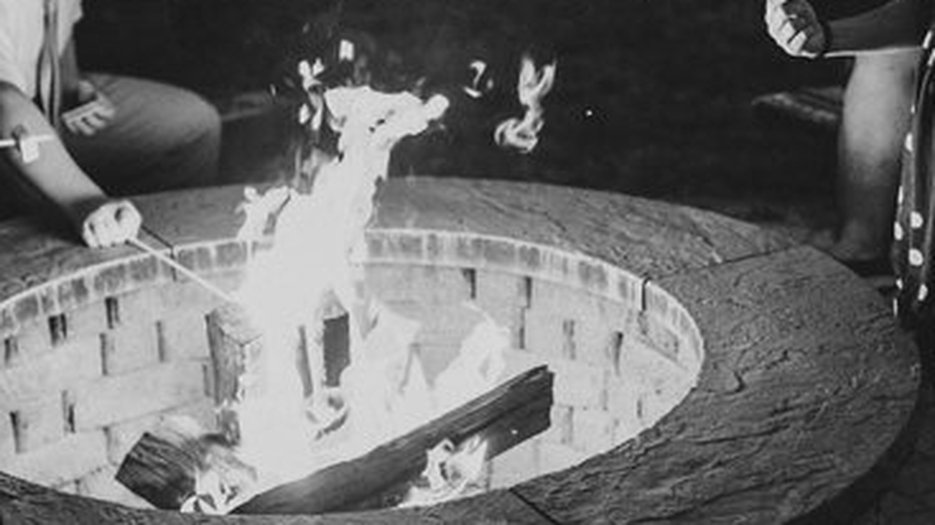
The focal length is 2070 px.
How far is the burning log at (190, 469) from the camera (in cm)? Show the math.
Endpoints: (118, 465), (250, 480)
Physical span: about 28.5 cm
Span in the image = sqrt((250 - 118)^2 + (480 - 465)^2) = 133 px
Distance = focal length * physical span / span in the image = 2070 * 28.5 / 133 = 443.6 cm
